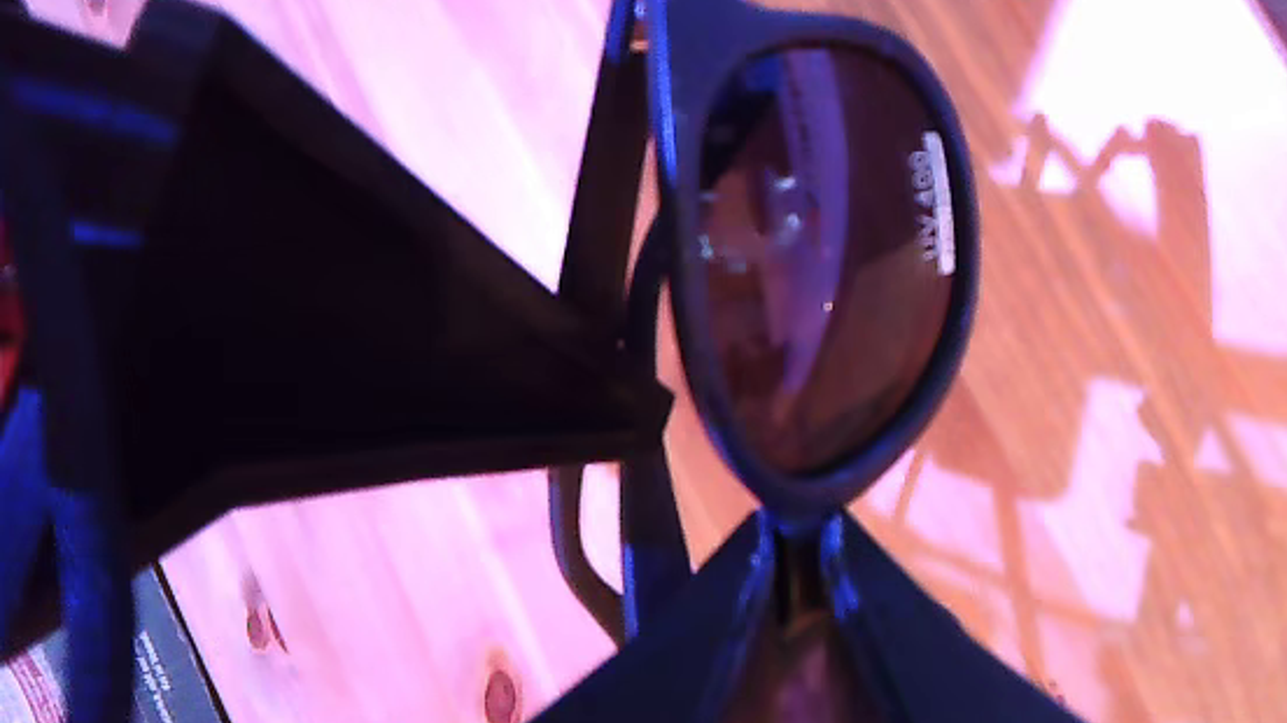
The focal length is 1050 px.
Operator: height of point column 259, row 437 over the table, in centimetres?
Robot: 15.4 centimetres
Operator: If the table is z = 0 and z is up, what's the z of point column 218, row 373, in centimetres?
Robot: 15.7 centimetres
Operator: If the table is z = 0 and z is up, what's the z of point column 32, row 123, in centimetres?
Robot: 17.6 centimetres
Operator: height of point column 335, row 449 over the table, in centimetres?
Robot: 14.6 centimetres
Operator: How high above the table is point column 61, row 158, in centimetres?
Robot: 17.4 centimetres
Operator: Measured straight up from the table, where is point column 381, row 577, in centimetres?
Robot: 0.0 centimetres
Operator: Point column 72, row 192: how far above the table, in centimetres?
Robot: 17.3 centimetres
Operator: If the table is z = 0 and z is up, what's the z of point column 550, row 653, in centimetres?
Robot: 0.0 centimetres
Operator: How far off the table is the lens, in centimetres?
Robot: 21.3 centimetres
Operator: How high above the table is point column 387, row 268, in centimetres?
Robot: 13.8 centimetres
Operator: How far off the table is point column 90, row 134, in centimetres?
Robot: 17.1 centimetres
